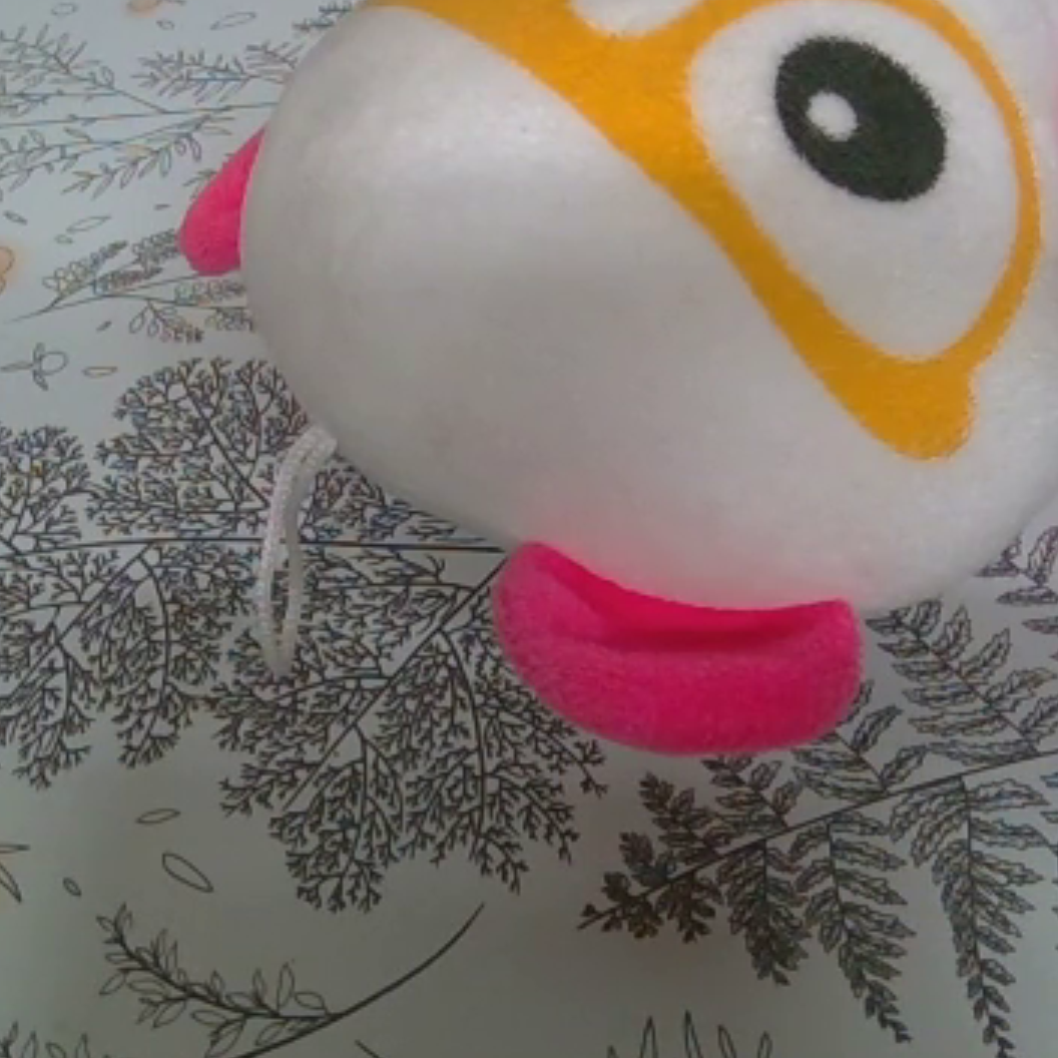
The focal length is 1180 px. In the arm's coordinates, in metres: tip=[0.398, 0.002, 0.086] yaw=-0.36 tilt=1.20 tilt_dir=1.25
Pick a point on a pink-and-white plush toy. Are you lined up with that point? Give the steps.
Pink-and-white plush toy: at (704, 259)
Where the gripper would land if lowered straight down: (554, 1032)
Error right in the image ≈ 0.024 m
Error up in the image ≈ 0.054 m
Image right, in the arm's axes = (cos(yaw), sin(yaw)) = (cos(-0.36), sin(-0.36)) = (0.936, -0.352)
Image up, in the arm's axes = (-sin(yaw), cos(yaw)) = (0.352, 0.936)
Move = error right × image right + error up × image up = 0.024 × (0.936, -0.352) + 0.054 × (0.352, 0.936) = (0.041, 0.042) m
New position = tip + move = (0.398, 0.002) + (0.041, 0.042) = (0.439, 0.044) m
Distance to move = √(0.041² + 0.042²) = 0.059 m
Lined up (within 0.02 m)? 0.059 ≥ 0.02, so no
